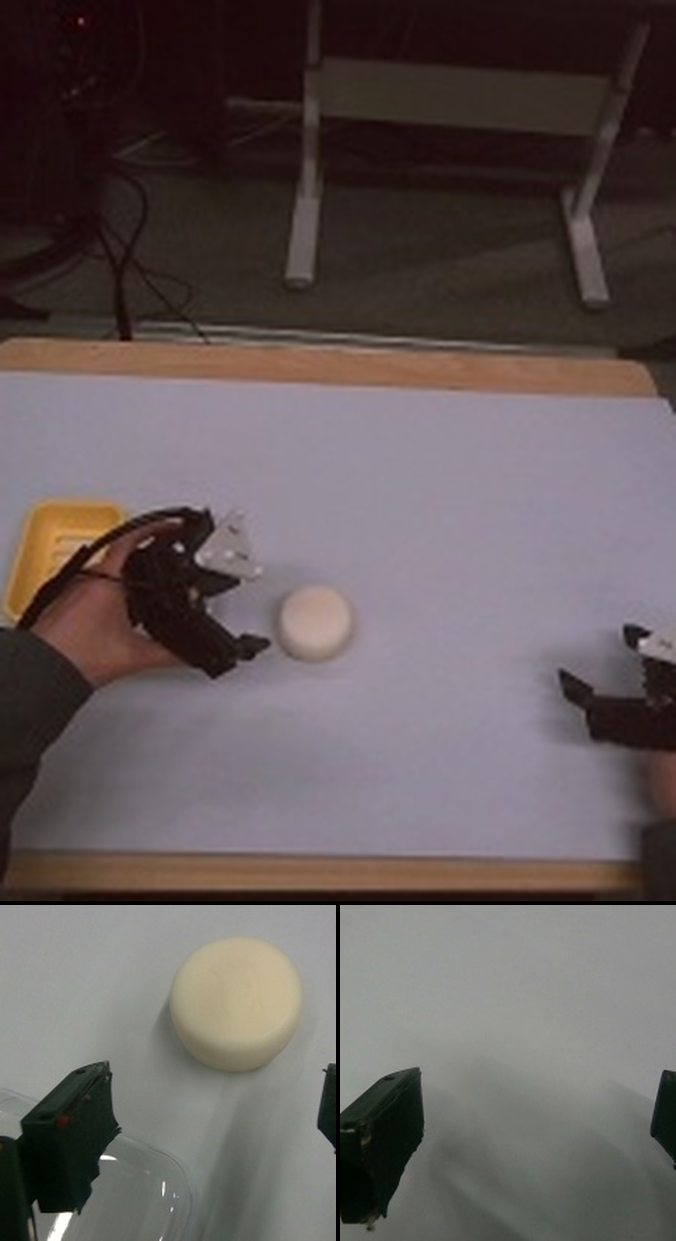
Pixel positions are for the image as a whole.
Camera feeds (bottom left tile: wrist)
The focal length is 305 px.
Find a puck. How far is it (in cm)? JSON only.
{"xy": [236, 1003], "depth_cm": 14.3}
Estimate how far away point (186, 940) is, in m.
0.199
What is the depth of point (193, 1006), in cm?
14.4
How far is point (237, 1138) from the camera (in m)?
0.161
